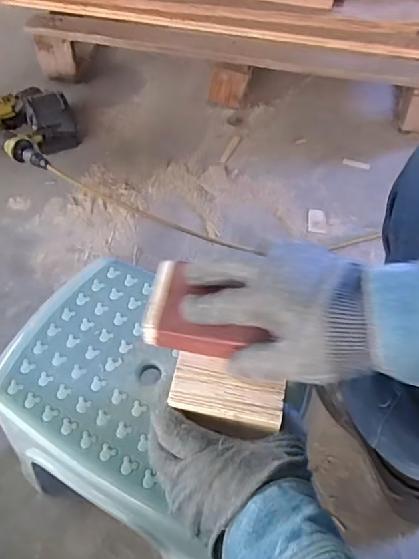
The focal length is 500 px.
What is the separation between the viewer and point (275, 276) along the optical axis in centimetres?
36.2

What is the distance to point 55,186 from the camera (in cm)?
107.6

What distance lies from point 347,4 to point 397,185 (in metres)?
0.578

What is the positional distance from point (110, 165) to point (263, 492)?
0.875m

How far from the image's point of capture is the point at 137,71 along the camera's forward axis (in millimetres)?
1313

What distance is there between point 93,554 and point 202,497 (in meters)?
0.408

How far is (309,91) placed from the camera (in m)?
1.215

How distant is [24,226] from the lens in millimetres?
1011

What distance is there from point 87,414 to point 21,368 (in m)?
0.090

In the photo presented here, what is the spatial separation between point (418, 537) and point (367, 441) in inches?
5.87

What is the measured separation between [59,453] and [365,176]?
0.867 meters

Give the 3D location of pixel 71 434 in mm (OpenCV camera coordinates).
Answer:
(-132, 148, 478)

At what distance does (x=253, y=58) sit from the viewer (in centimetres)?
110.0

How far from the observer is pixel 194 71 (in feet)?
4.209

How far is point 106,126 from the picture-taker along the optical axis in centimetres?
114.8

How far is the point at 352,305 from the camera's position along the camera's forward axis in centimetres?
34.2

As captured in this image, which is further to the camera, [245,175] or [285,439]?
[245,175]

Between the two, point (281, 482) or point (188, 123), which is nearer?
point (281, 482)

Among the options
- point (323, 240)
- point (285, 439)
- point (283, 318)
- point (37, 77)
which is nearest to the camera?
point (283, 318)

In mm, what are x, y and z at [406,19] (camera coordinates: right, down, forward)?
(370, -489, 927)

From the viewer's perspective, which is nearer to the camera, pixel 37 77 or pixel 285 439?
pixel 285 439

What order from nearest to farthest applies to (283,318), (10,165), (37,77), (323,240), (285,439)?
(283,318), (285,439), (323,240), (10,165), (37,77)

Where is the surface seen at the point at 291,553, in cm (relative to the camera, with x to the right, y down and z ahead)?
(5.1, 17.0, 31.4)
